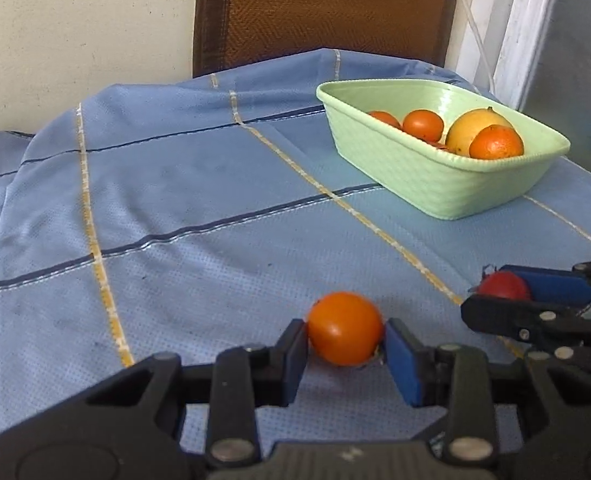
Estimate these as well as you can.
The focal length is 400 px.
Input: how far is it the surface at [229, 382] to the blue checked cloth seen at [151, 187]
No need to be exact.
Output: 21 cm.
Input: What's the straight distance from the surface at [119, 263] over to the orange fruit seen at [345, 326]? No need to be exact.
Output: 13 cm.
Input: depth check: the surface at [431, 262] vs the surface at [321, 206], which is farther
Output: The surface at [321, 206].
